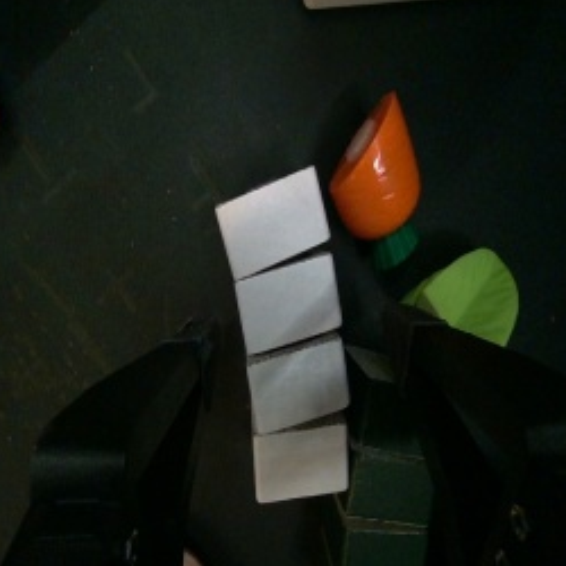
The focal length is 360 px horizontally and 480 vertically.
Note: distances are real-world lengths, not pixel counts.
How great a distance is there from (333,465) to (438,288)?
0.070 meters

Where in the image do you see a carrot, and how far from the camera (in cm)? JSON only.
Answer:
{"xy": [376, 168], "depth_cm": 13.9}

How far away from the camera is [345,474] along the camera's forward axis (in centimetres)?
14.2

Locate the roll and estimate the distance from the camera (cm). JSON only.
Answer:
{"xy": [284, 275], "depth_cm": 13.4}

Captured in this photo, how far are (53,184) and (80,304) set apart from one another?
0.042 meters

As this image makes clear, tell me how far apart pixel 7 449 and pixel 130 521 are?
0.446 ft

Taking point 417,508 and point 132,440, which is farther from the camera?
point 417,508

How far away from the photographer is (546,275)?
18.8 centimetres

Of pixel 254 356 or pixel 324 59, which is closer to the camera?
pixel 254 356

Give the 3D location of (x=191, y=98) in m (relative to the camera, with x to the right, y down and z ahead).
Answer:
(-0.042, -0.063, 0.162)

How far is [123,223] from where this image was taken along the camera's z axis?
0.163m

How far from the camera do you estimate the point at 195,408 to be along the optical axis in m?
0.119

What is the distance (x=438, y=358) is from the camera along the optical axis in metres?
0.103

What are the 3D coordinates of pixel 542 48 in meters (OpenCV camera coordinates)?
(0.132, -0.089, 0.178)

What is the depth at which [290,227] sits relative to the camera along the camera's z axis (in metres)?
0.134

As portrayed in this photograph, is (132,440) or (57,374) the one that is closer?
(132,440)

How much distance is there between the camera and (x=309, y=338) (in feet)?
0.458

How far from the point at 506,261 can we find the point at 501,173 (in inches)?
1.36

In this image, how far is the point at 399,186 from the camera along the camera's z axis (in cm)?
14.3
